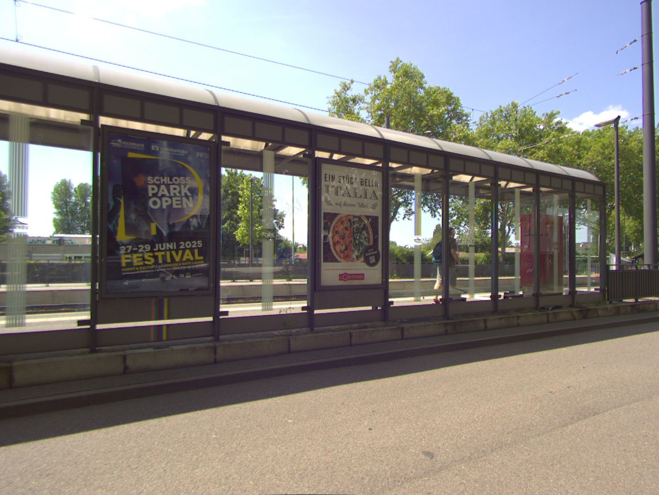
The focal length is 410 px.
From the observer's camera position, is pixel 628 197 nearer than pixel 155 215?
No

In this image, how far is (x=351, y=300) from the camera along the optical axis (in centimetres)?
618

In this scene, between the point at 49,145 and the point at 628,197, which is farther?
the point at 628,197

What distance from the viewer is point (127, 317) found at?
4.48 meters

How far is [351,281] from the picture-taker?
20.4 feet

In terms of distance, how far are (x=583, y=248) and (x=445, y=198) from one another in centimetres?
489

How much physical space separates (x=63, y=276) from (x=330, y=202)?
13.2 m

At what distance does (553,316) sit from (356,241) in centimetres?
521

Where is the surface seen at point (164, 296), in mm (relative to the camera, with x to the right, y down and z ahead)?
(-1936, 557, 4670)

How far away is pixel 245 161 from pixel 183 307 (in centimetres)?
318

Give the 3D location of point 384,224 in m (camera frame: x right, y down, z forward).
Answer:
(0.86, -0.35, 6.47)

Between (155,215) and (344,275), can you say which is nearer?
(155,215)

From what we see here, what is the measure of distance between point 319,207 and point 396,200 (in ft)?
116

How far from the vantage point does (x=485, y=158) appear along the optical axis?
25.8 feet

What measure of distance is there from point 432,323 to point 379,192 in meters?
2.28

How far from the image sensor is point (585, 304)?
9.61m

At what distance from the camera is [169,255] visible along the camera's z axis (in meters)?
4.69

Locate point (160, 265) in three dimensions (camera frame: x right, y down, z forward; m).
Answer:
(-1.99, 0.20, 4.67)

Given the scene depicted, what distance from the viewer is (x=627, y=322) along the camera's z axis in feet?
31.0

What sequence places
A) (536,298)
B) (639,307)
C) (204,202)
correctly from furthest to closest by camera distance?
(639,307) → (536,298) → (204,202)

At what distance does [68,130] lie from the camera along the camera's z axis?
5.68 m

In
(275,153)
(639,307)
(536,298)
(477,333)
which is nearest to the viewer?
(477,333)

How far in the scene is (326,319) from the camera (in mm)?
5988
